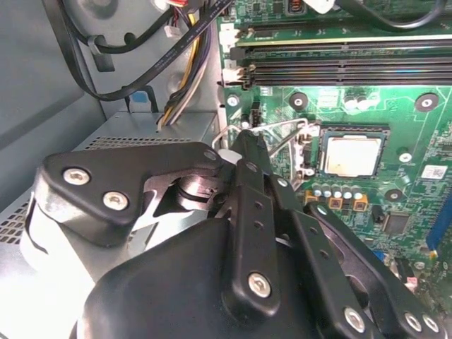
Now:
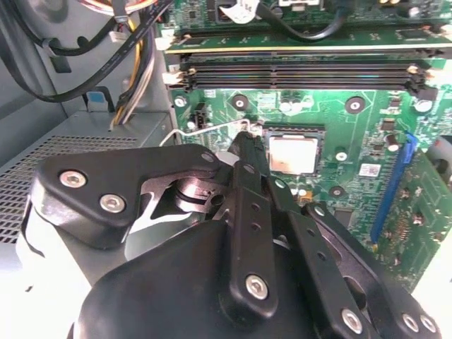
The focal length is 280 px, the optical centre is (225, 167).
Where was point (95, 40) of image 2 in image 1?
[144, 36]
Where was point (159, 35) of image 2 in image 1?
[218, 29]
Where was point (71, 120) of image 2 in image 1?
[112, 121]
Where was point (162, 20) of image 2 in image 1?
[224, 13]
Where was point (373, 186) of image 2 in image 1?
[435, 189]
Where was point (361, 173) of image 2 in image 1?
[423, 175]
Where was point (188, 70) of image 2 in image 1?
[248, 66]
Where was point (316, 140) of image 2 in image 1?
[379, 141]
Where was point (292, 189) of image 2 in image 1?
[346, 193]
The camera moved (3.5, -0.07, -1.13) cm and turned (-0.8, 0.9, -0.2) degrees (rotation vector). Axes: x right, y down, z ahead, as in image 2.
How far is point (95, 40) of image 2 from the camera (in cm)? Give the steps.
In image 1: (144, 36)
Lens distortion: small
With the camera's turn undone = (144, 36) rotated by (0.8, -0.9, 0.2) degrees = (139, 30)
Parallax in x = 139 − 95 = 44 px
Pixels from centre = 139 − 225 = -86 px
Depth = (focal length × move right − pixels from centre × move ahead) / parallax = (280 × 3.5 − (-86) × (-1.13)) / 44 = (980 − 97.18) / 44 = 882.82 / 44 = 20.1 cm
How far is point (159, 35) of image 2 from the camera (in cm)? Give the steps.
In image 1: (218, 29)
Lens distortion: small
With the camera's turn undone = (218, 29) rotated by (0.8, -0.9, 0.2) degrees = (214, 24)
Parallax in x = 214 − 159 = 55 px
Pixels from centre = 214 − 225 = -11 px
Depth = (focal length × move right − pixels from centre × move ahead) / parallax = (280 × 3.5 − (-11) × (-1.13)) / 55 = (980 − 12.43) / 55 = 967.57 / 55 = 17.6 cm
